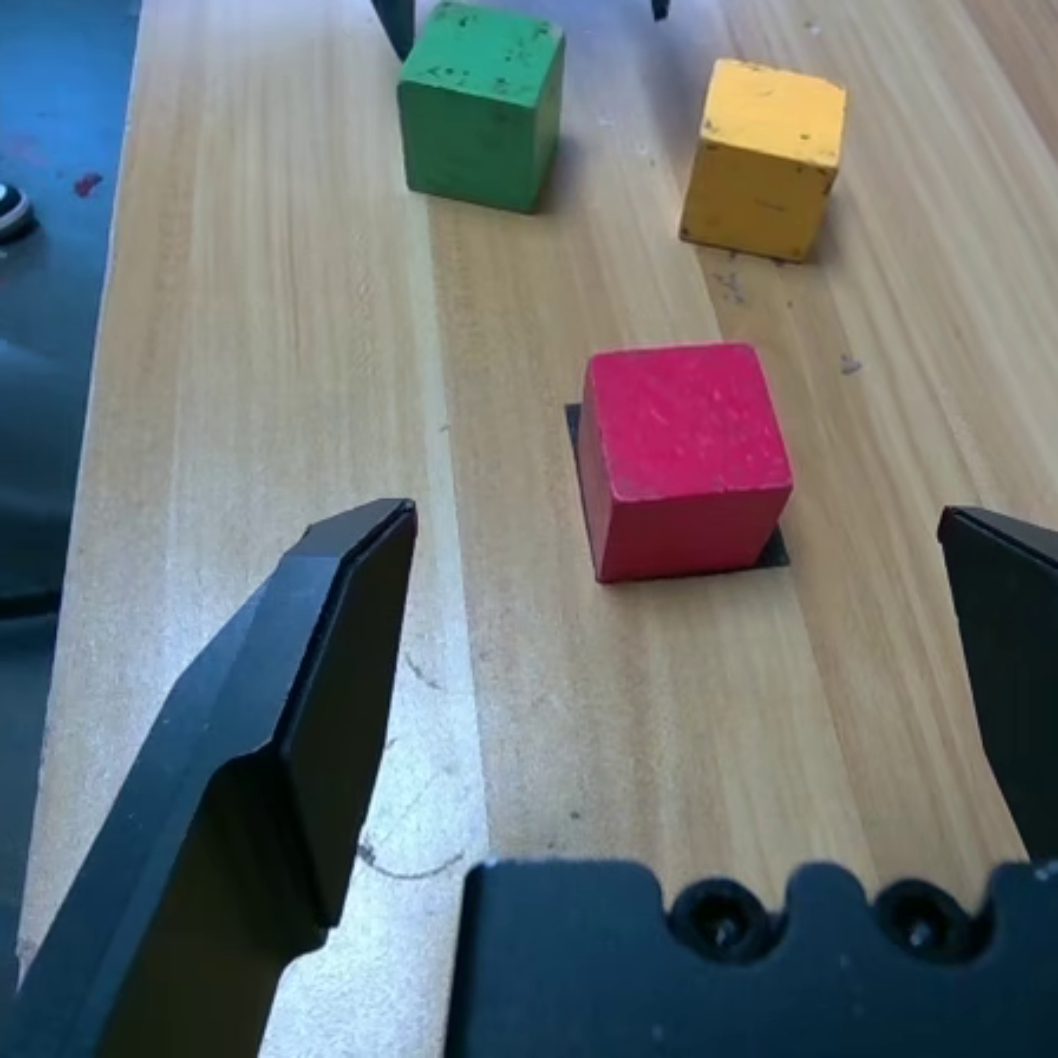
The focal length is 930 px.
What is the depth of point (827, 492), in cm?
24.7
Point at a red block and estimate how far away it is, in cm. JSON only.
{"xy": [686, 454], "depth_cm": 20.2}
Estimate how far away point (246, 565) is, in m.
0.220
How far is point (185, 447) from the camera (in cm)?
23.5
